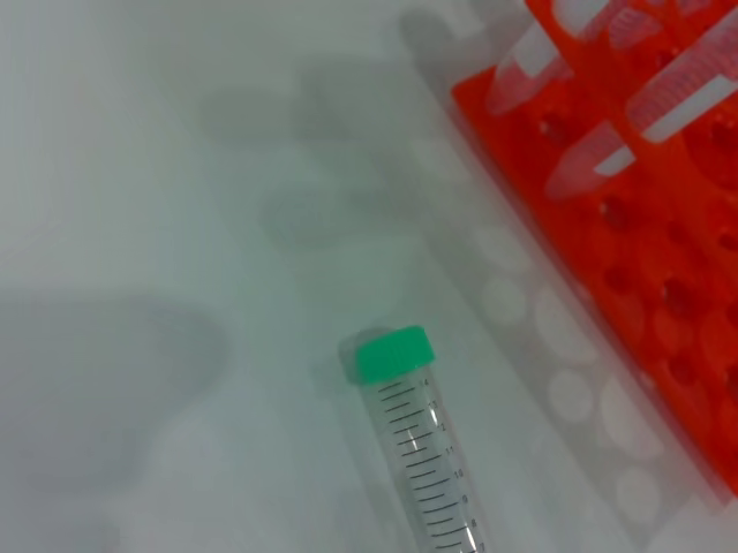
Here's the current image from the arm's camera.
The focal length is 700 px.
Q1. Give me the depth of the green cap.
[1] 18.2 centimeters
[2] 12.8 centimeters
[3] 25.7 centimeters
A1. 1

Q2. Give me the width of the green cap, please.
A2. 1.1 centimeters

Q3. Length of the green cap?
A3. 2.0 centimeters

